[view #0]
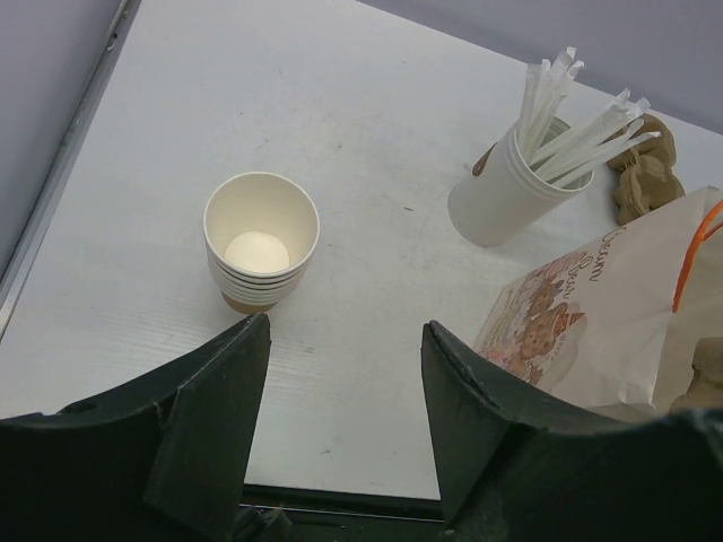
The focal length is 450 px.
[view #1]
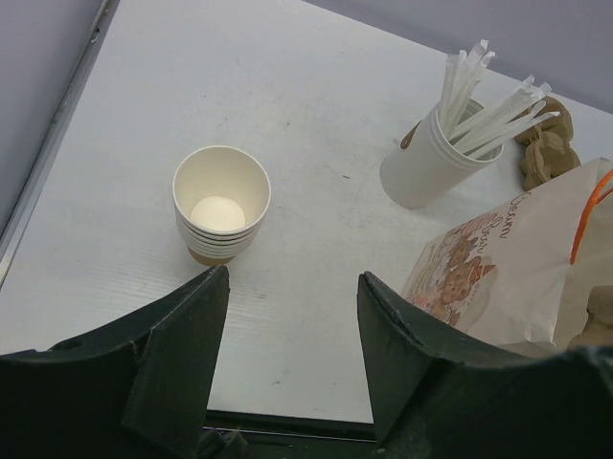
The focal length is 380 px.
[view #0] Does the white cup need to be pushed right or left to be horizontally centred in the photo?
left
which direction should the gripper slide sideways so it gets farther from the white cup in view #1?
left
